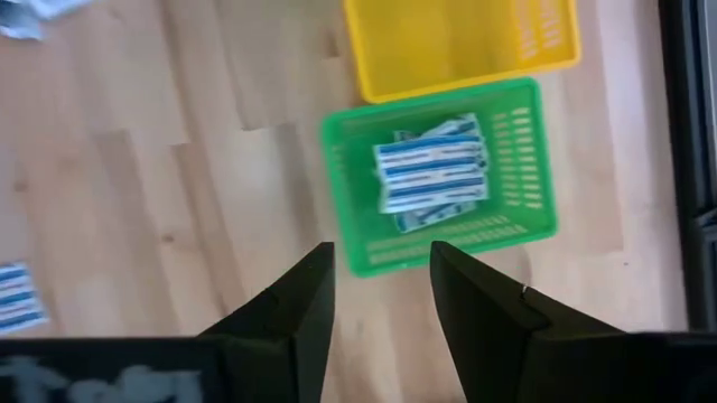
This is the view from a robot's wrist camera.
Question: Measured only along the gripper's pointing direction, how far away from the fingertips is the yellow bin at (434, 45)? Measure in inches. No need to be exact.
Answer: 9 inches.

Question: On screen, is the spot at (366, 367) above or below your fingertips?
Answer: Below.

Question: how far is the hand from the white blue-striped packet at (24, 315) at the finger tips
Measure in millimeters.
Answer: 350 millimeters.

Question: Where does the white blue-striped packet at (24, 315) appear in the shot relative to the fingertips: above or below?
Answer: Below.

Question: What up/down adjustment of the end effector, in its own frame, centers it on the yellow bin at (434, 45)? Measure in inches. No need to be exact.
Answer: 3 inches up.

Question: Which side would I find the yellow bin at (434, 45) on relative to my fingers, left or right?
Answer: Right.

